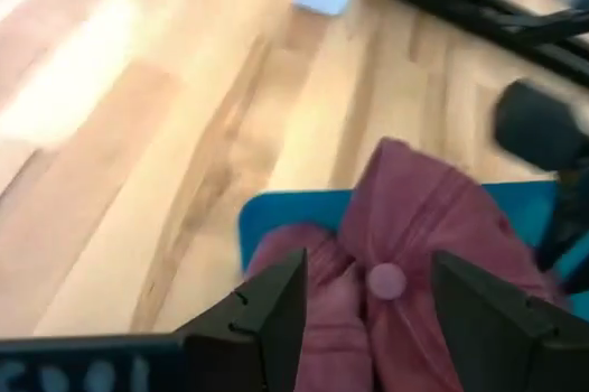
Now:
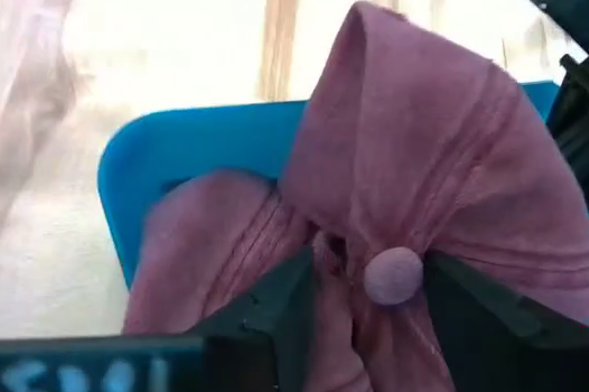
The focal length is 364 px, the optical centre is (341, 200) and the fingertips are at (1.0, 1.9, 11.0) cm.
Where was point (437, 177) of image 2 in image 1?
[414, 226]
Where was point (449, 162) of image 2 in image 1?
[421, 219]
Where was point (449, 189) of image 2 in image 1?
[422, 234]
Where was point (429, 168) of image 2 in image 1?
[409, 221]
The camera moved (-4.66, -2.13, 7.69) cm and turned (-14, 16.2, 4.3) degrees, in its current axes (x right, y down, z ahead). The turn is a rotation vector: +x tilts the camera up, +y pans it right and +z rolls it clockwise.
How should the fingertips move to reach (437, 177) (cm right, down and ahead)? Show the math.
In image 1: (414, 226)
Lens distortion: small
Without the rotation = (414, 226) rotated by (14, -16.2, -4.3) degrees = (308, 134)
Disparity in x = 308 - 437 = -129 px
Pixels from centre = 308 - 341 = -33 px
Depth = (focal length · move right - pixels from centre · move ahead) / disparity = (364 · (-4.66) - (-33) · 7.69) / (-129) = (-1696.24 - (-253.77)) / (-129) = -1442.47 / (-129) = 11.2 cm
Right of the camera = (x - centre x) · depth / focal length = (437 - 341) · 11.2 / 364 = 3.0 cm
Down from the camera = (y - centre y) · depth / focal length = (177 - 200) · 11.2 / 364 = -0.7 cm
From the fingertips = (right, down, depth) - fingertips = (3.0, -0.7, 11.2) - (1.0, 1.9, 11.0) = (2.0, -2.6, 0.2) cm
Between the fingers? no
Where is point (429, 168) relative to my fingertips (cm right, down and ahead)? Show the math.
In image 1: (409, 221)
Lens distortion: small
Without the rotation = (409, 221) rotated by (14, -16.2, -4.3) degrees = (303, 130)
Disparity in x = 303 - 429 = -126 px
Pixels from centre = 303 - 341 = -38 px
Depth = (focal length · move right - pixels from centre · move ahead) / disparity = (364 · (-4.66) - (-38) · 7.69) / (-126) = (-1696.24 - (-292.22)) / (-126) = -1404.02 / (-126) = 11.1 cm
Right of the camera = (x - centre x) · depth / focal length = (429 - 341) · 11.1 / 364 = 2.7 cm
Down from the camera = (y - centre y) · depth / focal length = (168 - 200) · 11.1 / 364 = -1.0 cm
From the fingertips = (right, down, depth) - fingertips = (2.7, -1.0, 11.1) - (1.0, 1.9, 11.0) = (1.7, -2.9, 0.1) cm
Between the fingers? no
